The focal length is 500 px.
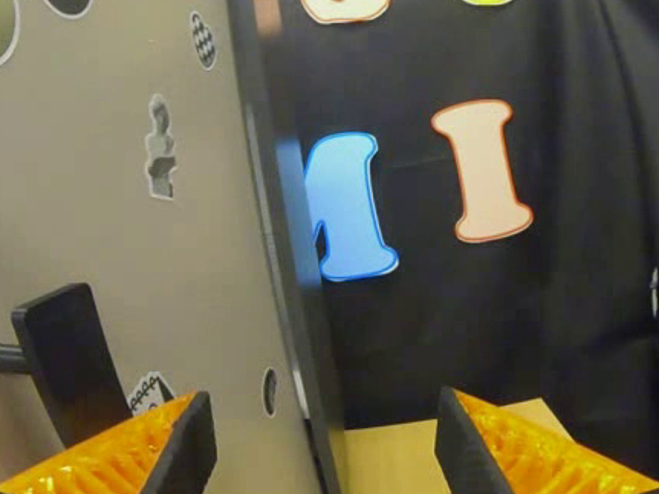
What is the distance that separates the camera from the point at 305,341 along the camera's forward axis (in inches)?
17.50

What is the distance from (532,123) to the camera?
0.918 meters

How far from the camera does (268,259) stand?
0.431m

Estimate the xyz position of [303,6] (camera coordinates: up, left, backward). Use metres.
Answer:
(0.536, 0.051, -0.867)

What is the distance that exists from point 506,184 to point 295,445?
71.8 cm

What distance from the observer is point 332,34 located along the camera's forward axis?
0.884 metres

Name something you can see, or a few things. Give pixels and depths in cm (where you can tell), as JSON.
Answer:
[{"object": "cabinet door", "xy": [58, 139], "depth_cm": 18.0}, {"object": "dark handle", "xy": [68, 358]}]

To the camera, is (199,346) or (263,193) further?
(263,193)

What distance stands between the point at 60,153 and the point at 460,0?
3.225ft

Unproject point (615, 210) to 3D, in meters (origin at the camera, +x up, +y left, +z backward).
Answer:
(0.070, -0.581, -0.878)

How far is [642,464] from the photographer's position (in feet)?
2.746

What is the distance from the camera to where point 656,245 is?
822 mm

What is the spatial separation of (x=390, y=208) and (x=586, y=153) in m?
0.428

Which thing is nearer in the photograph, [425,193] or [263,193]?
[263,193]

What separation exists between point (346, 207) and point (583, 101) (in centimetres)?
55.4

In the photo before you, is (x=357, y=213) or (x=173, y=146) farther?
(x=357, y=213)

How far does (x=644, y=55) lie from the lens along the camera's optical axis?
0.760 metres

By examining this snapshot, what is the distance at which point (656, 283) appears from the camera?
837mm
